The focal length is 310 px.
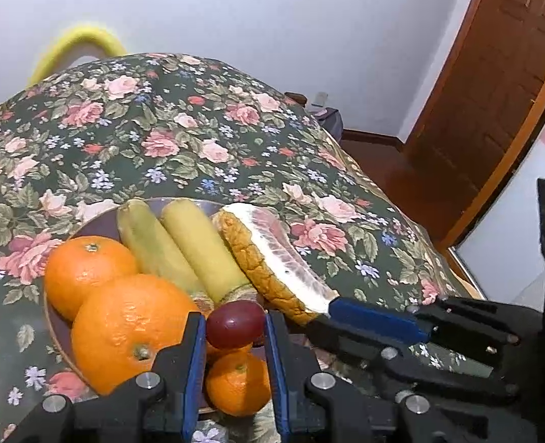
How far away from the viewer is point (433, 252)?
1.248 feet

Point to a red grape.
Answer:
(235, 322)

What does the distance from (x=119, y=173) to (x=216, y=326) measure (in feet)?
0.853

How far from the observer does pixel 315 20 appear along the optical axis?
1.332 meters

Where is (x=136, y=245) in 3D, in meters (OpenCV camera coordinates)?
(-0.092, 0.016, 0.198)

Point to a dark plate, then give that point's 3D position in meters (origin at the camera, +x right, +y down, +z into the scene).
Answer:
[94,225], at (-0.142, 0.001, 0.223)

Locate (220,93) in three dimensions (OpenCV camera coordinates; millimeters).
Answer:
(-84, -220, 496)

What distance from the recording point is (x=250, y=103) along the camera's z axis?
0.510m

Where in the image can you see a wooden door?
[505, 62]

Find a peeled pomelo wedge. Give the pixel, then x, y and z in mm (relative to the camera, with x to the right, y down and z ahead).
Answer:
[277, 260], at (3, 24, 195)

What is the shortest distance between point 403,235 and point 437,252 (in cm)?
7.6

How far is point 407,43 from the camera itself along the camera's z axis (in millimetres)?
1636

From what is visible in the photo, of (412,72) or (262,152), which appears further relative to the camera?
(412,72)

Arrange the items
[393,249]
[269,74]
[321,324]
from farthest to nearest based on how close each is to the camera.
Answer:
[269,74] → [393,249] → [321,324]

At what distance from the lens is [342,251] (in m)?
0.296

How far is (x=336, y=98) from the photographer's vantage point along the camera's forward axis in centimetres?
177.7

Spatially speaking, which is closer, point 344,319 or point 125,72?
point 344,319

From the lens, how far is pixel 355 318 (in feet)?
0.525

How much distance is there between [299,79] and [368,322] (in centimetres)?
164.4

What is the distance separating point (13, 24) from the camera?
70.9 cm

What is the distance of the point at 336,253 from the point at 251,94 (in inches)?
14.51
